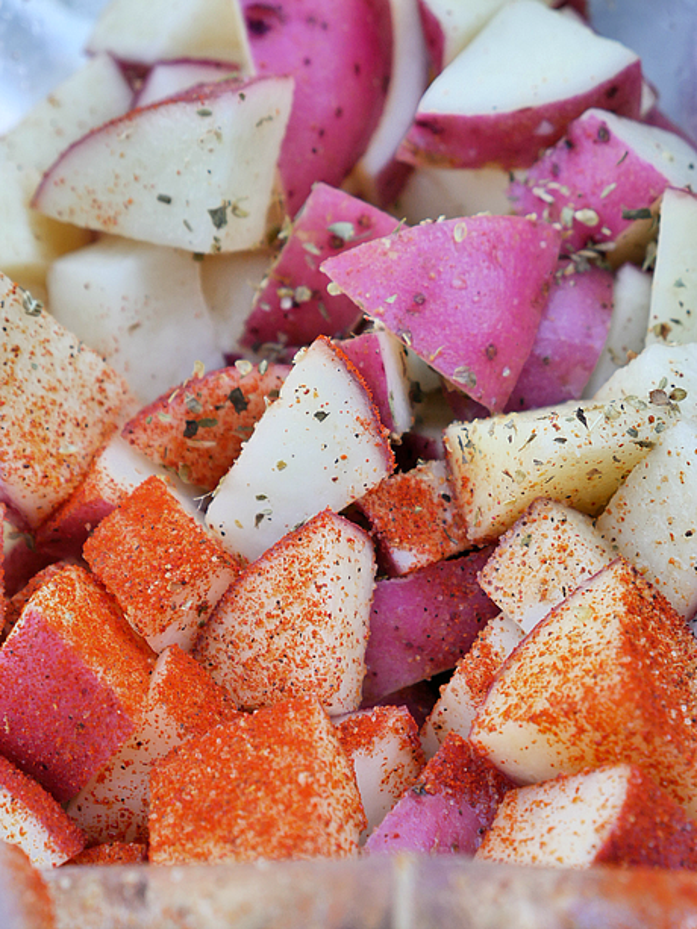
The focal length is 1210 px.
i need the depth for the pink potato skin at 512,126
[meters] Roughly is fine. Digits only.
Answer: 0.19
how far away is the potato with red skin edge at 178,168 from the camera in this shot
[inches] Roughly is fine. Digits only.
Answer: 8
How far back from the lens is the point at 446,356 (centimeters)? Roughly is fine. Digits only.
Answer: 18
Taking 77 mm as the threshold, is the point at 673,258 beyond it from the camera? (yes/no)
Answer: yes
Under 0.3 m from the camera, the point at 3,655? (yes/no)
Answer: yes
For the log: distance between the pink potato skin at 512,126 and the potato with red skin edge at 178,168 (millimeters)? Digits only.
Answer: 54
